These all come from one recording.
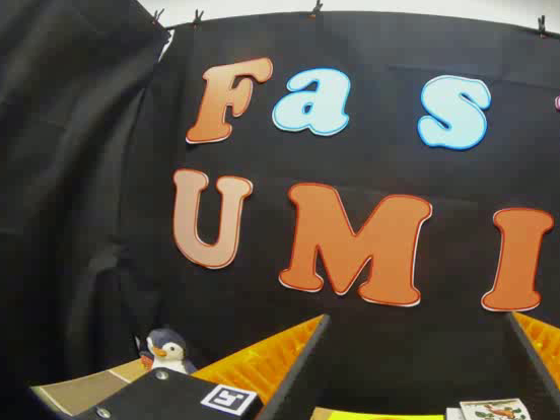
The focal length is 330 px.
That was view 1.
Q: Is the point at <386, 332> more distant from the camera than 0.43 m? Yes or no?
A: Yes.
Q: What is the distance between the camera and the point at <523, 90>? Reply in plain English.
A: 0.732 m.
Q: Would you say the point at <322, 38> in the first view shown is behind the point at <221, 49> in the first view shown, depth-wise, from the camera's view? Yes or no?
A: No.
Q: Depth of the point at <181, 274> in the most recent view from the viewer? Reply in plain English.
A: That's 1.092 m.
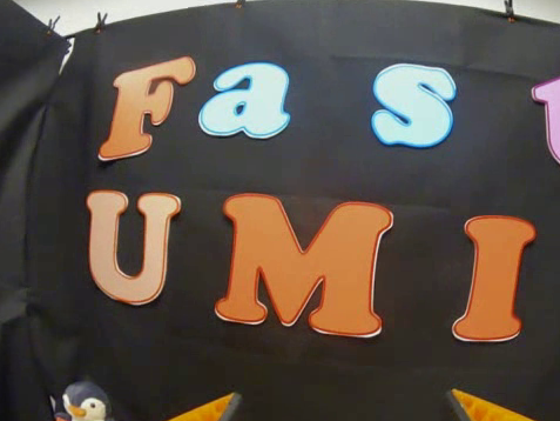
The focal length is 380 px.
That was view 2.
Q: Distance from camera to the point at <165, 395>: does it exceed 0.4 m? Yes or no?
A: Yes.
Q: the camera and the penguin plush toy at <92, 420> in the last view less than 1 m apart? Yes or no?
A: Yes.
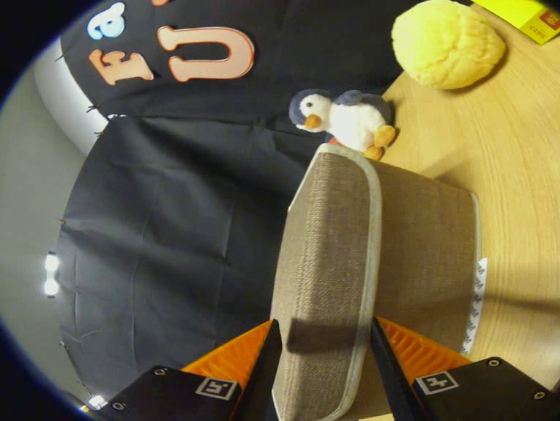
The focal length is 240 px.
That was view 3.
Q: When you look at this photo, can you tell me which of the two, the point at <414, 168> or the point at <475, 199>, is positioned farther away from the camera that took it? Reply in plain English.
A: The point at <414, 168> is further away.
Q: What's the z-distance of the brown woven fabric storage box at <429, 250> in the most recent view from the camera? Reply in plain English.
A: Close to 0.169 m.
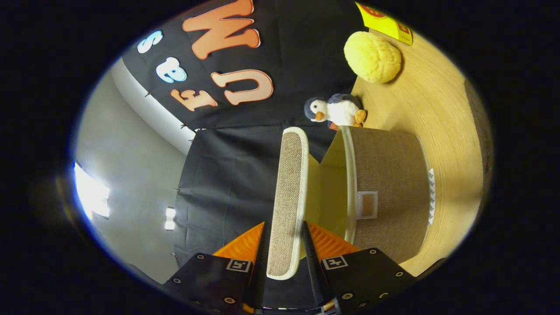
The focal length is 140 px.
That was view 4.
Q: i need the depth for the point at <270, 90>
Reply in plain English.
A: 0.712 m or so.
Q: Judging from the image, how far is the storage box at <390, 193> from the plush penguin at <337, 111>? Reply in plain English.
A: Roughly 0.395 m in a straight line.
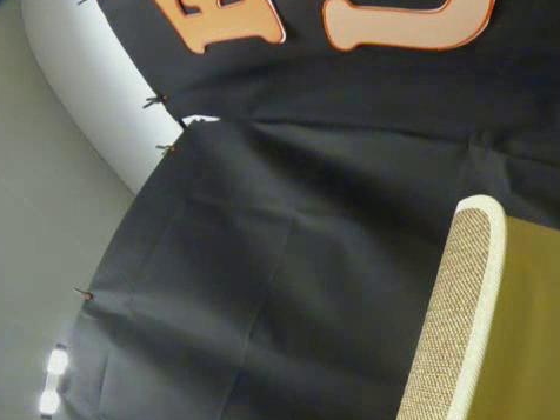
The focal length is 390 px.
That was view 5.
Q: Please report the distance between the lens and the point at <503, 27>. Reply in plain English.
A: Close to 0.534 m.
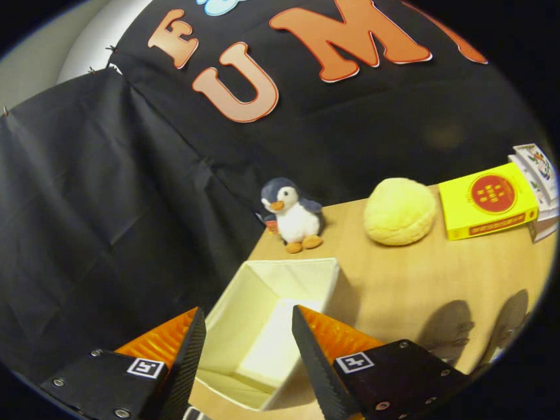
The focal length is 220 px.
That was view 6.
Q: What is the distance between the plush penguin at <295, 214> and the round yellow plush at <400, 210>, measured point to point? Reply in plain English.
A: Around 0.278 m, point to point.
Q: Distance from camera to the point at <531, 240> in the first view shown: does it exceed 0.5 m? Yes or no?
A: Yes.
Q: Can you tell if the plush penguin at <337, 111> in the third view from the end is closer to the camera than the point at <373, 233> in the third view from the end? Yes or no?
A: No.
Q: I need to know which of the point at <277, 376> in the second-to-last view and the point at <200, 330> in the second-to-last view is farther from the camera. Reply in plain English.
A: The point at <200, 330> in the second-to-last view, it's more distant.
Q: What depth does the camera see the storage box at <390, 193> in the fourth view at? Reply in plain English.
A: Somewhere near 0.147 m.
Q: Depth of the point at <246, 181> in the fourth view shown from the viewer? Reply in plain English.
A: Around 1.056 m.
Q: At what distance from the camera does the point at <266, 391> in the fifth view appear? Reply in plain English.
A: Around 0.787 m.
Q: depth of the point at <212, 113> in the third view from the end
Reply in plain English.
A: About 1.008 m from the camera.
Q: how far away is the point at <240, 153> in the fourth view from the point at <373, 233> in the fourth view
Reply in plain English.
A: approx 1.132 m
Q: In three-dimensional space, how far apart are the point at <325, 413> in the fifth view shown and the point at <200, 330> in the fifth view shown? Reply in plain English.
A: Estimated: 0.403 m.
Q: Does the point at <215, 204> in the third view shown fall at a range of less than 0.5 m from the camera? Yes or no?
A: No.
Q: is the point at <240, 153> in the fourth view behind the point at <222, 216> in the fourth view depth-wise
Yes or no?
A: Yes.
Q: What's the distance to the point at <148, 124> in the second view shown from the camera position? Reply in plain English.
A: That's 1.048 m.
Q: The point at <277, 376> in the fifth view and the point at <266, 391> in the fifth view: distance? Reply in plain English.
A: My estimate is 0.046 m.
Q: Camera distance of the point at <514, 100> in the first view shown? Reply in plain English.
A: The point at <514, 100> in the first view shown sits about 0.737 m away.
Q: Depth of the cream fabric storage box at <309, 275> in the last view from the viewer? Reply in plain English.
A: About 0.356 m from the camera.
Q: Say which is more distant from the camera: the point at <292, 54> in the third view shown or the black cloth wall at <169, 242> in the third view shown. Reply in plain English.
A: I think the black cloth wall at <169, 242> in the third view shown.
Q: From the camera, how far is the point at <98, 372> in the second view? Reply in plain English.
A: That's 0.958 m.
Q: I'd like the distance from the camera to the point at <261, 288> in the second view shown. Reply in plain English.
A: Around 0.848 m.
